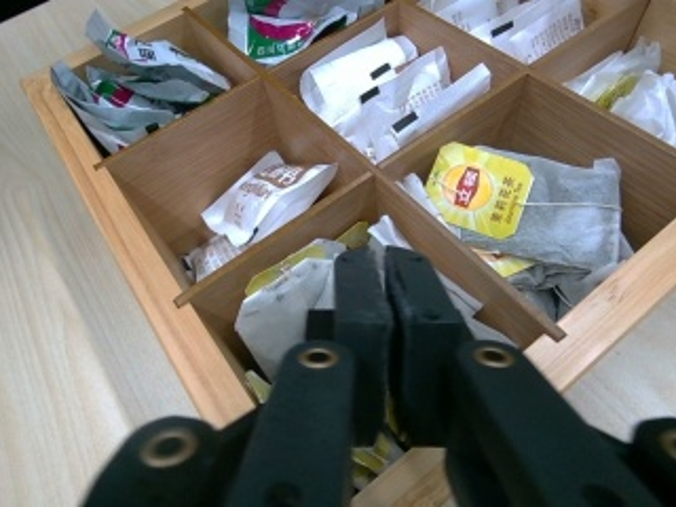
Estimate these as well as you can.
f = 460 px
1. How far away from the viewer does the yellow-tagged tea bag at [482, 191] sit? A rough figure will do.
That's 15 cm.
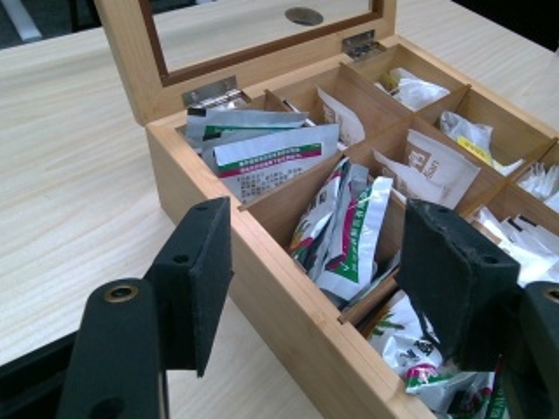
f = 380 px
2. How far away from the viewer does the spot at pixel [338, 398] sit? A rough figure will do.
That's 17 cm.
